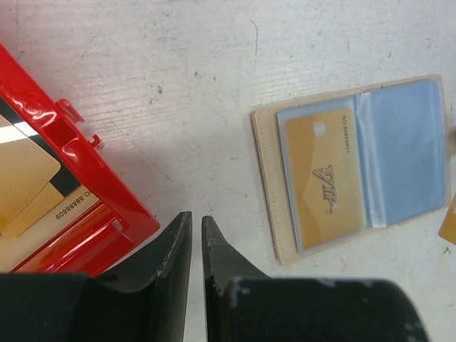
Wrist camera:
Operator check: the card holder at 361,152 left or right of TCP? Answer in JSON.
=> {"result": "right"}
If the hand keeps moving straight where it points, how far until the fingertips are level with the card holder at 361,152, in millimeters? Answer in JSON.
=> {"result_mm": 70}
